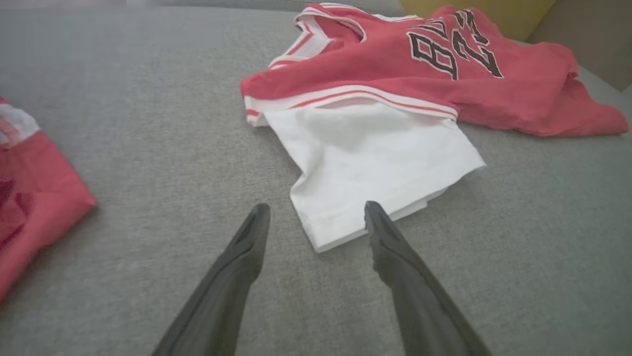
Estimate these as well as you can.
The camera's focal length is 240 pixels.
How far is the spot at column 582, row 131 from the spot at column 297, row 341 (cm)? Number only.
33.1
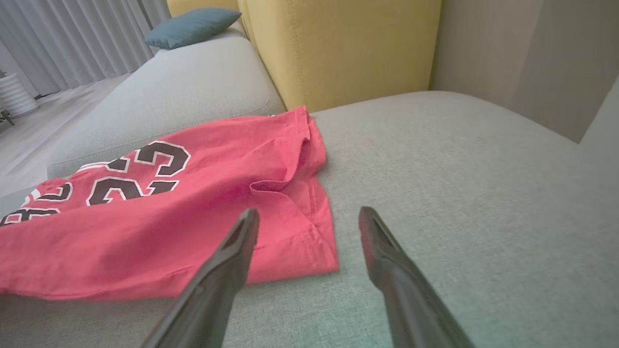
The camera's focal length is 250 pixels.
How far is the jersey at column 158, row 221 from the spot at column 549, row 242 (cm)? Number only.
27.7
